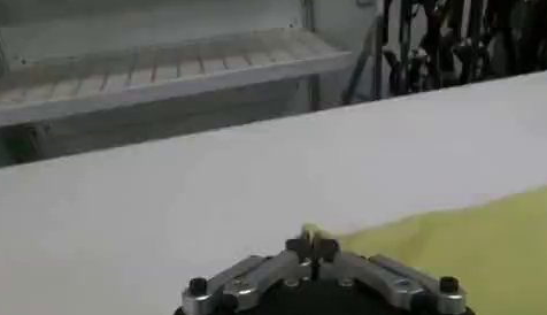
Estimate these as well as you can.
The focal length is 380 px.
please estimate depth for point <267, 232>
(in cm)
28.6

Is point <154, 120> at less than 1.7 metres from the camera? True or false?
true

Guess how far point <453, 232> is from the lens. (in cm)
26.3

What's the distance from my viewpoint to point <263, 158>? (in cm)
38.4

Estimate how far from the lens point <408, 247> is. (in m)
0.256

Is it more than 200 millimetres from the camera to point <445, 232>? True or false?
true

